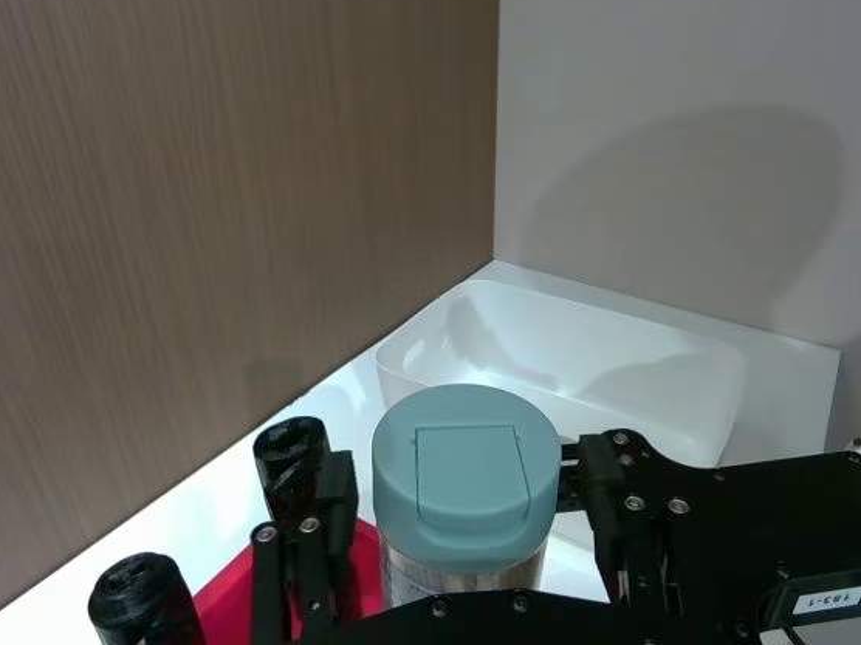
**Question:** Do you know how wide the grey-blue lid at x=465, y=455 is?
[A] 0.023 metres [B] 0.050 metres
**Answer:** [B] 0.050 metres

